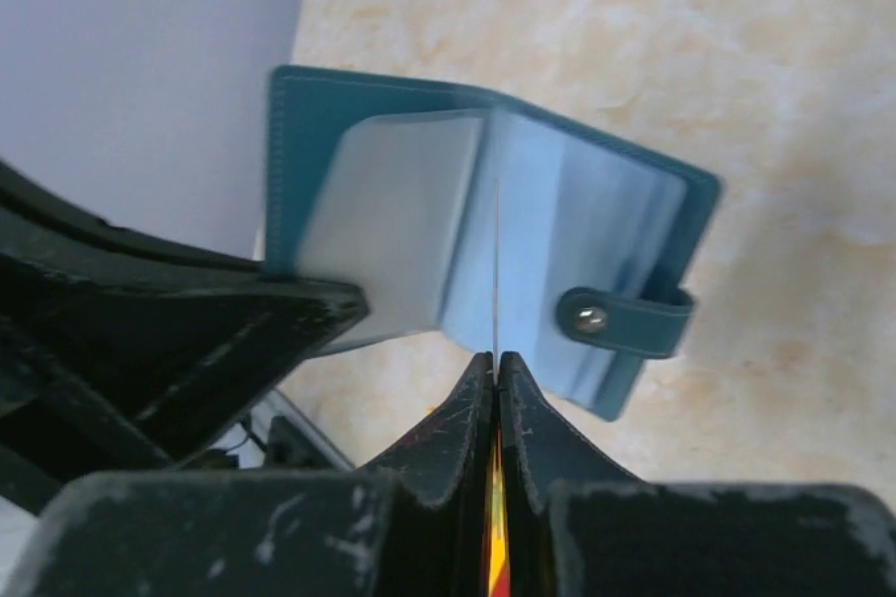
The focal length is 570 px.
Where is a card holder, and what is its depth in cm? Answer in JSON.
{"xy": [430, 173], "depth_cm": 19.6}
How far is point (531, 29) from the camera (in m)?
0.37
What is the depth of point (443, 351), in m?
0.41
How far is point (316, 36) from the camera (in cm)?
58.7
